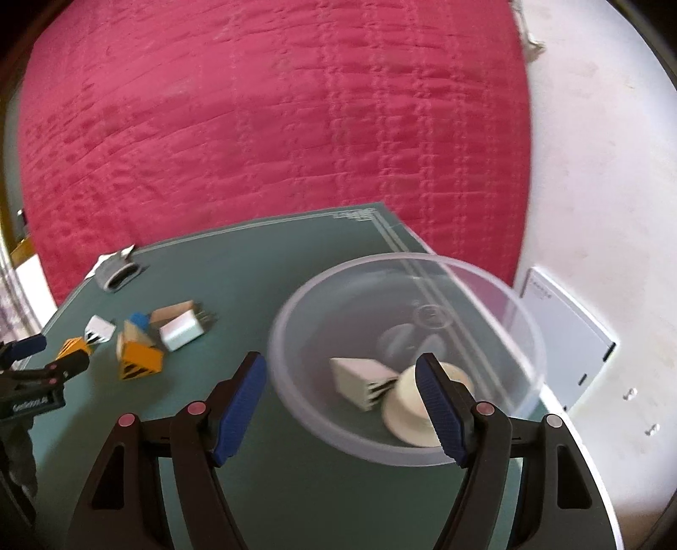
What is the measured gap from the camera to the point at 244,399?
0.275 feet

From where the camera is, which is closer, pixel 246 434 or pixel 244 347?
pixel 246 434

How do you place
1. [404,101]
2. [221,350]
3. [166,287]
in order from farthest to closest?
1. [404,101]
2. [166,287]
3. [221,350]

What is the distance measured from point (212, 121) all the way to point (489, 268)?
2.818ft

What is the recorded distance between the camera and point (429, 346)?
21.7 cm

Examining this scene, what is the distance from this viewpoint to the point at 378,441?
0.495 feet

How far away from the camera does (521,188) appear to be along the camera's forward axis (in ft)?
1.973

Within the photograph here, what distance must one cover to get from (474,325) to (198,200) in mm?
595

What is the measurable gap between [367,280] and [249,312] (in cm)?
13.8

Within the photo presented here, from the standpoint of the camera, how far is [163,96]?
1.210 feet

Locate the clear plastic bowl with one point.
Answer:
[295,321]

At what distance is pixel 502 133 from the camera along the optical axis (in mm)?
511

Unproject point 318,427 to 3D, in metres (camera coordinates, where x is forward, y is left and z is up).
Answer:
(0.133, 0.012, -0.081)

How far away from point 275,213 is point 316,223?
0.134 metres

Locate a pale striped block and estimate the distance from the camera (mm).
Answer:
(360, 374), 159 mm

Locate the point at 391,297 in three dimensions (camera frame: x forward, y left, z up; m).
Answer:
(0.277, -0.056, -0.012)

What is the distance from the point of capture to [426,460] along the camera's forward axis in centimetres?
10.8

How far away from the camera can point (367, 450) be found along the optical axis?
0.118m

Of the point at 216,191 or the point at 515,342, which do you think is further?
the point at 216,191
